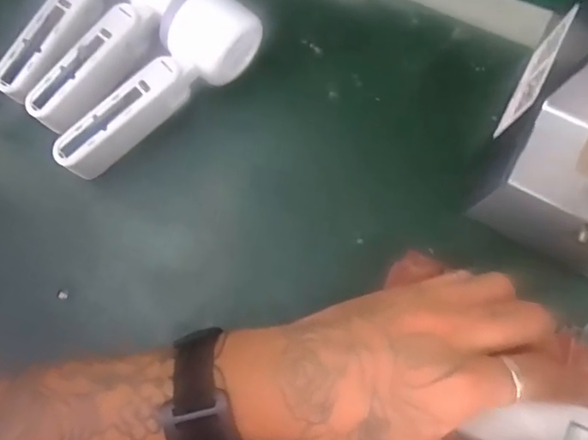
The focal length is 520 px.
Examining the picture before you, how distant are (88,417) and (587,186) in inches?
11.29

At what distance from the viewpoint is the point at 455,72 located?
1.277ft

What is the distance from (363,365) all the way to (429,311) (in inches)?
1.64

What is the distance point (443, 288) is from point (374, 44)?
0.200 m

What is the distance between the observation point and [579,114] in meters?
0.295

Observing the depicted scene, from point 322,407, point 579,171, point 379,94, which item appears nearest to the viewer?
point 322,407

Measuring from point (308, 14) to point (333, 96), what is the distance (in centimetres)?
6.9

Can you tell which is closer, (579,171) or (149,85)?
(579,171)

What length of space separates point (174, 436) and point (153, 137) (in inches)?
7.73

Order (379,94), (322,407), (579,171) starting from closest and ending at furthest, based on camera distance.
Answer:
(322,407) → (579,171) → (379,94)

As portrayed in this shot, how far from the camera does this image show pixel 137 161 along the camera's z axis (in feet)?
1.165

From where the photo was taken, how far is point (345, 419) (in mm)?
254

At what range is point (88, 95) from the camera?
1.137ft

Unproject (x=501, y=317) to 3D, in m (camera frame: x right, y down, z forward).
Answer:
(0.097, 0.045, 0.259)

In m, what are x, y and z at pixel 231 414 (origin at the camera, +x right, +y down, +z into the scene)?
(-0.031, 0.094, 0.261)

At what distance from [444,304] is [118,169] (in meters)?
0.230

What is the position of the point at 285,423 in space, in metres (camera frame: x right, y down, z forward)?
(-0.005, 0.097, 0.260)

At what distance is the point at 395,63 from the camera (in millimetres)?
388

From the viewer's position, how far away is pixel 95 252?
1.184 feet

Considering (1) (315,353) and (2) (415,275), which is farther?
(2) (415,275)

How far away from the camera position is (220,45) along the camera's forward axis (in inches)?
13.54

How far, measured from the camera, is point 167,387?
0.881 feet
